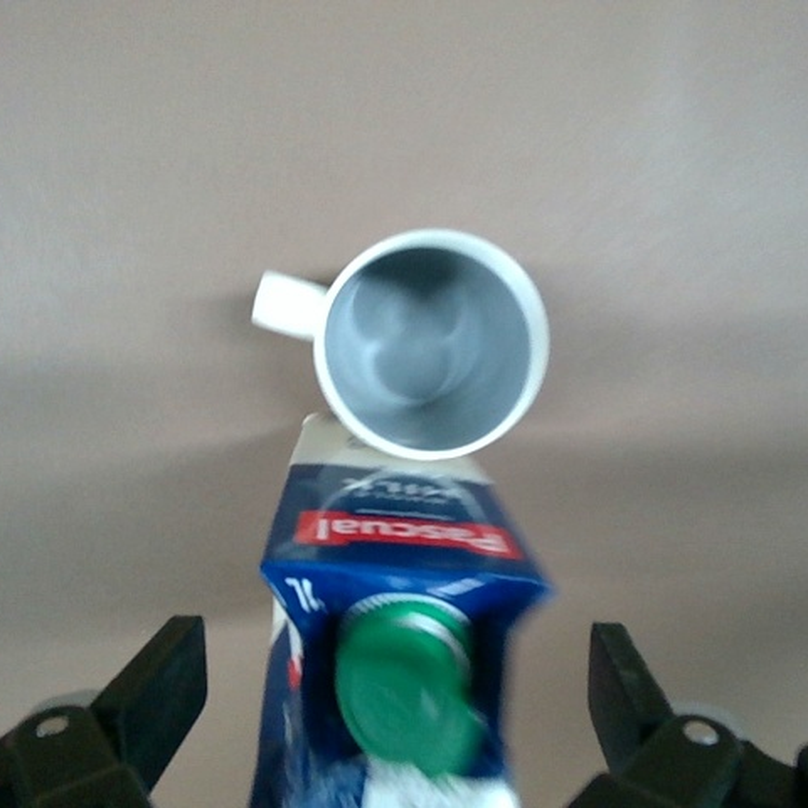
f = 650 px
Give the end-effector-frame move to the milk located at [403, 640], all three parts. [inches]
right by 0.1 in, up by 0.3 in and back by 0.4 in
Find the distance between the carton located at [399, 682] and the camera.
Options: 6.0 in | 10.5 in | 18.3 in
6.0 in
